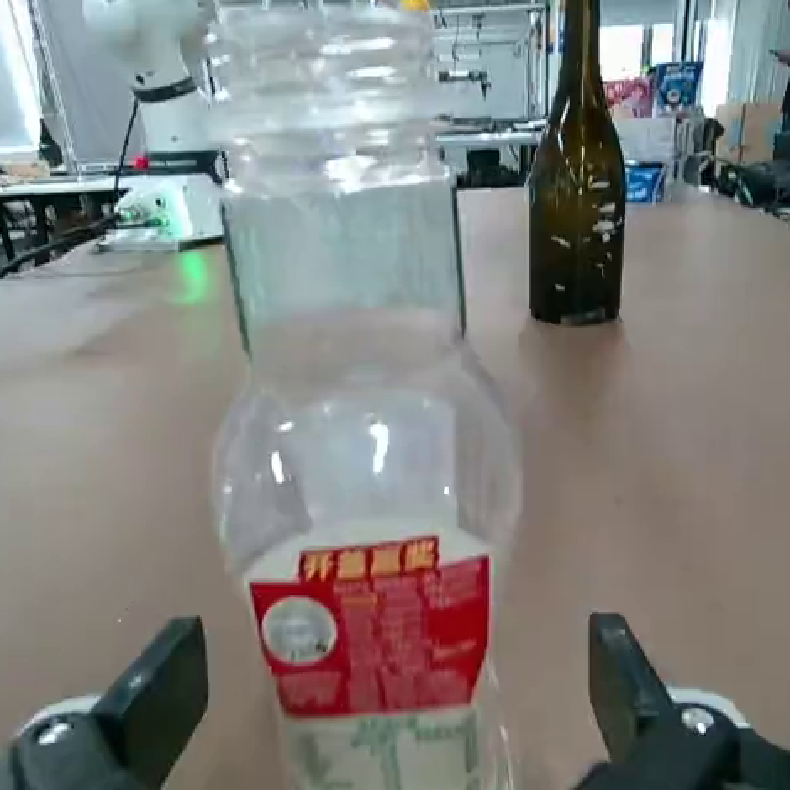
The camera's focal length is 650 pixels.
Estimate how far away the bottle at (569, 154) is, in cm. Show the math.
Actual size: about 7.2 cm
Endpoints: (537, 154), (621, 154)
Size in the image = 621 - 537 = 84 px
Depth = focal length * actual size / size in the image = 650 * 7.2 / 84 = 55.7 cm
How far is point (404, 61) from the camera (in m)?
0.102
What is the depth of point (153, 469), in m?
0.379
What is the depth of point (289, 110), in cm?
9.8
